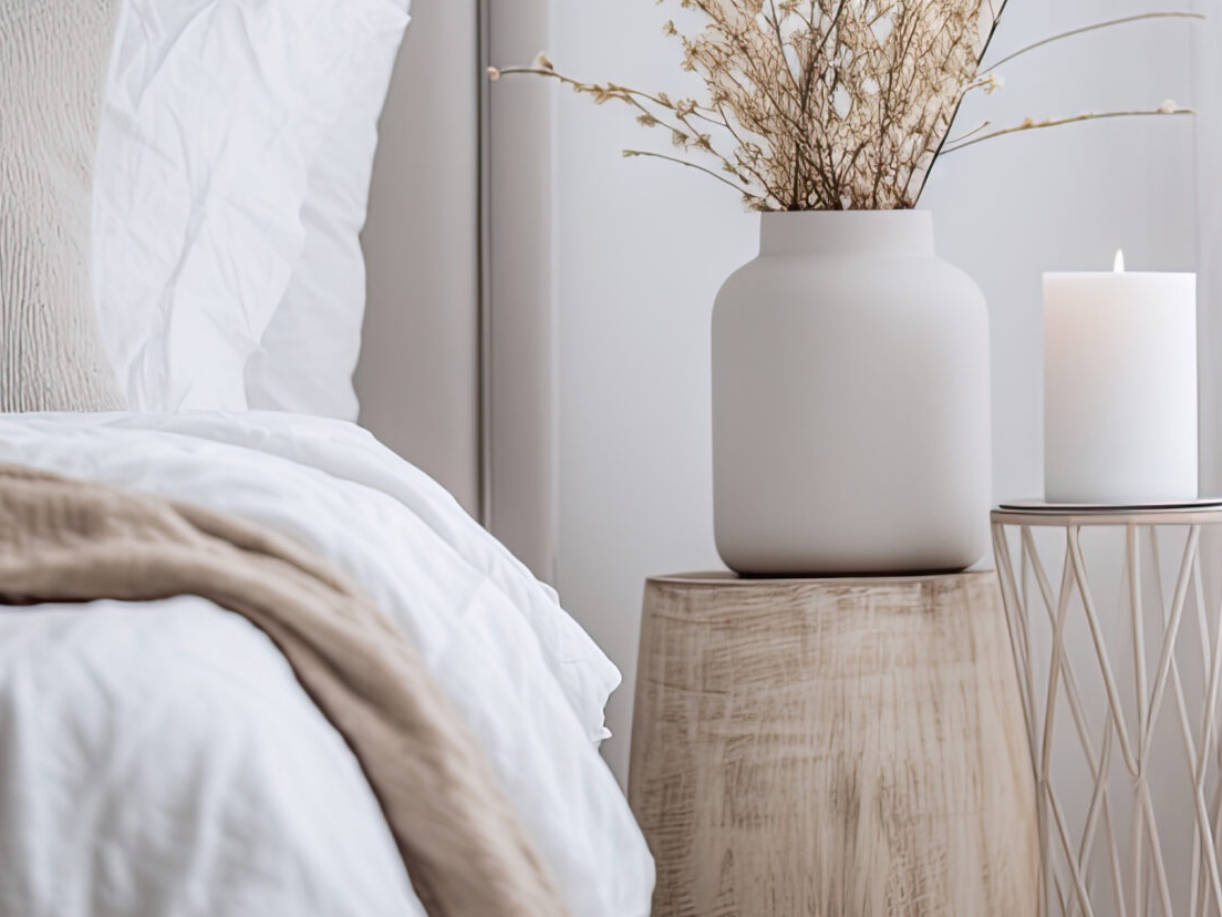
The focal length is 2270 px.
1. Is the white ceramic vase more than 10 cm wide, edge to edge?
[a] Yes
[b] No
[a]
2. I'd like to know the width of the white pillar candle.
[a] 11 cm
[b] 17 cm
[a]
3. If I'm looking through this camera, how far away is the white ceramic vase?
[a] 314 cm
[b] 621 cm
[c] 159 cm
[c]
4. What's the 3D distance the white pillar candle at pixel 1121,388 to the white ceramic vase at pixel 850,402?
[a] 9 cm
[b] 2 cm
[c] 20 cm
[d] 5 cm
[c]
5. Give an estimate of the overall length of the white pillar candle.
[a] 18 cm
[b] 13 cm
[a]
